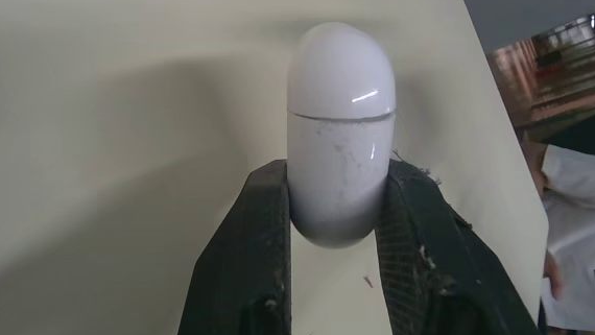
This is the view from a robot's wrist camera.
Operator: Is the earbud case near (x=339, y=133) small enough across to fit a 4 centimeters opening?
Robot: yes
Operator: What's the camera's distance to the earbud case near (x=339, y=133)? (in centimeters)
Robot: 7.4 centimeters
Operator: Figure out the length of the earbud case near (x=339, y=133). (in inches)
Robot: 1.7 inches
